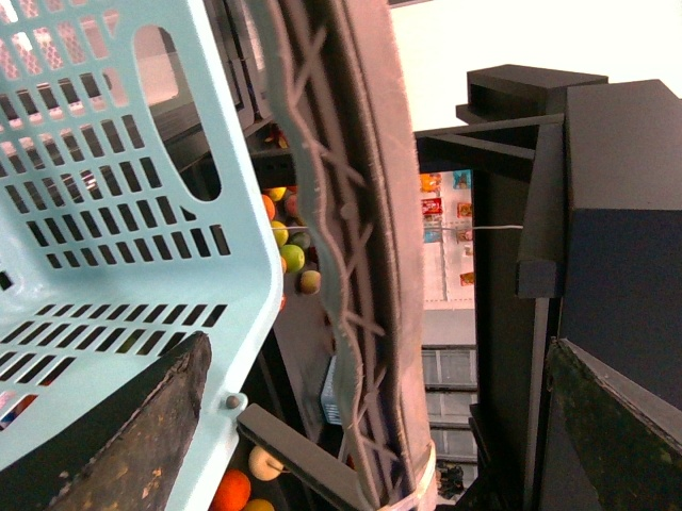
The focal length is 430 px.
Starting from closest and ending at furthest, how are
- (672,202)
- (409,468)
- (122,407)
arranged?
(122,407), (409,468), (672,202)

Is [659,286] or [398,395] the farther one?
[659,286]

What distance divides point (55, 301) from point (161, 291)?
88 mm

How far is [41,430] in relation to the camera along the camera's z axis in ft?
0.73

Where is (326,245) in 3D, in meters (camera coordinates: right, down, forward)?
(-0.002, -0.003, 0.079)

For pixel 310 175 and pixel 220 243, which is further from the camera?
pixel 220 243

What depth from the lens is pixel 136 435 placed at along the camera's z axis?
0.07 meters

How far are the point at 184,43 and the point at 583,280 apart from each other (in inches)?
11.39

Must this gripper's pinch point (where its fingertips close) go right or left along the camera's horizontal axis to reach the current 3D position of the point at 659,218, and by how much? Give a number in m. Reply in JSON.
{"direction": "right", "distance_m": 0.185}

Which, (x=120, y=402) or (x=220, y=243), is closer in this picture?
(x=120, y=402)

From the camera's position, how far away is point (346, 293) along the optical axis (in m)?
0.08

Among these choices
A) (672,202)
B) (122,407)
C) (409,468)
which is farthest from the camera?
(672,202)

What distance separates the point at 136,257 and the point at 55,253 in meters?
0.07

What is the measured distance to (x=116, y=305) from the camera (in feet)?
1.00

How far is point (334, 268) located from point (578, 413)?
0.196ft

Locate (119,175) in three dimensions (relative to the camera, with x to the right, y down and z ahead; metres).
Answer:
(-0.144, -0.056, 0.276)

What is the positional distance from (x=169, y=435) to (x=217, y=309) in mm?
209

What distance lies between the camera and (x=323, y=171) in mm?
75

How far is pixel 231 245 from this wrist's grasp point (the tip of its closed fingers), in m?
0.21

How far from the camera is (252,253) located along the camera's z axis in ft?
0.95

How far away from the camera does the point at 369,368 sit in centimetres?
9.1

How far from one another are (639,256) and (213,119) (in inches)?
10.97

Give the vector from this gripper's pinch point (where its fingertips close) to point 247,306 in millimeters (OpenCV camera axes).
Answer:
(-69, 8, 174)

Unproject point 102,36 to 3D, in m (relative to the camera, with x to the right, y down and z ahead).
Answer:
(-0.131, -0.124, 0.233)

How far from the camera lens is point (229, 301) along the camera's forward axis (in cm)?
28.4

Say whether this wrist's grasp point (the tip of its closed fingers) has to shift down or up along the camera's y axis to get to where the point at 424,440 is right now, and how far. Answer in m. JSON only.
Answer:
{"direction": "down", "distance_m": 0.026}

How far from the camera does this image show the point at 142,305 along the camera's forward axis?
300mm
